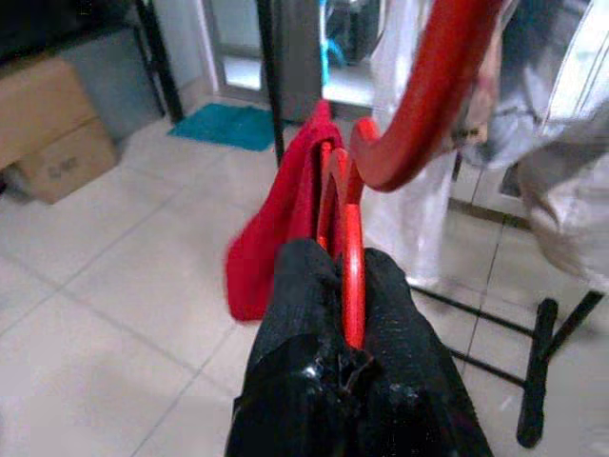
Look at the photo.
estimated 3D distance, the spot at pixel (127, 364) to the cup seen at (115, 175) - Can't see any cup
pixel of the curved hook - (429, 86)
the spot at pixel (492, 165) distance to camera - 50 cm
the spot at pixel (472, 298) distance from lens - 93 cm
